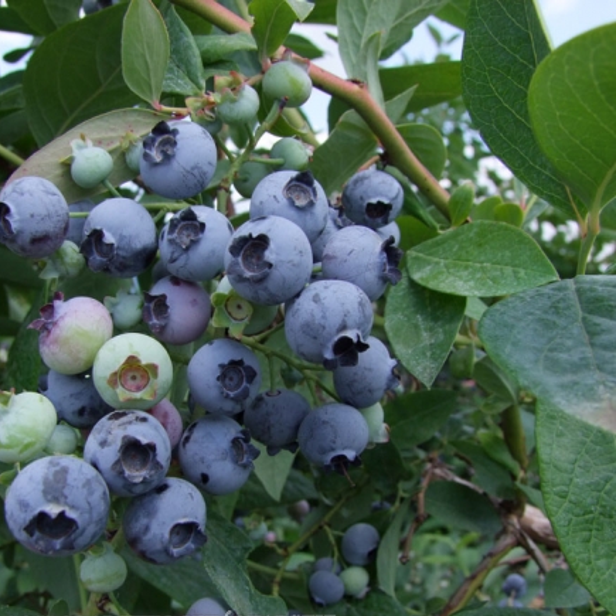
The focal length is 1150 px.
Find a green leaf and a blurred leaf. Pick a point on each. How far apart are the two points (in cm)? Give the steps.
Green leaf: at (99, 136), depth ≈ 23.3 cm
Blurred leaf: at (480, 261), depth ≈ 22.1 cm
Gap in the image plane ≈ 7.9 cm
Depth gap = 23.3 − 22.1 = 1.2 cm
Total distance = √(gap in the image plane² + depth gap²) = √(7.9² + 1.2²) = 8.0 cm
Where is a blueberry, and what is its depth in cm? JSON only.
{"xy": [57, 506], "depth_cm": 19.0}
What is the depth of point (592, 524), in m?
0.201
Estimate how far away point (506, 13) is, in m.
0.223
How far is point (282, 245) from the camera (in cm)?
20.6
